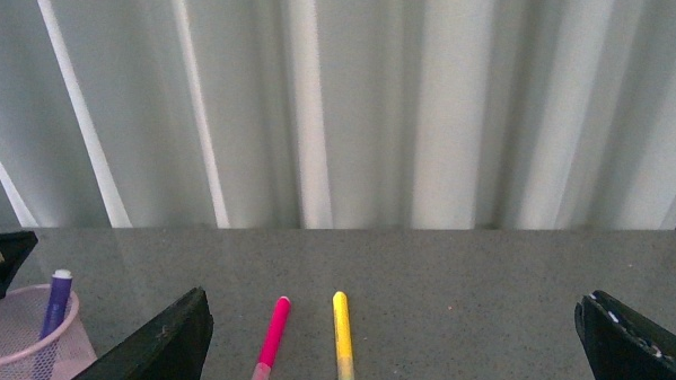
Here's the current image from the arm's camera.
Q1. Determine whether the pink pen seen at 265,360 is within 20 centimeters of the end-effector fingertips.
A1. no

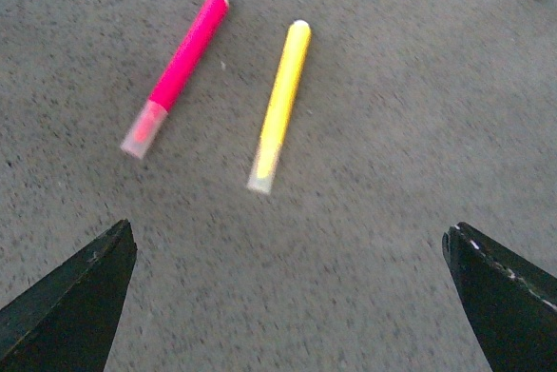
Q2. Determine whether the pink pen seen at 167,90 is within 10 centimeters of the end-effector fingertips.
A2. no

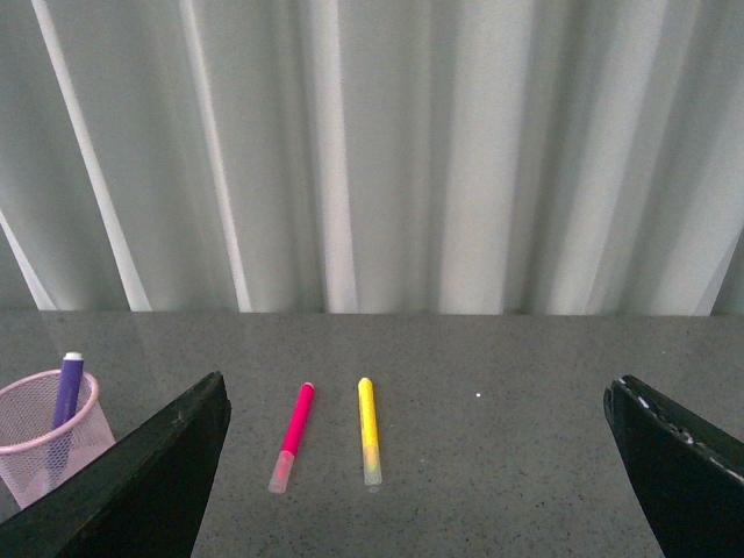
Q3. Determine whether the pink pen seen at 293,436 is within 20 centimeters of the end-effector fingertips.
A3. no

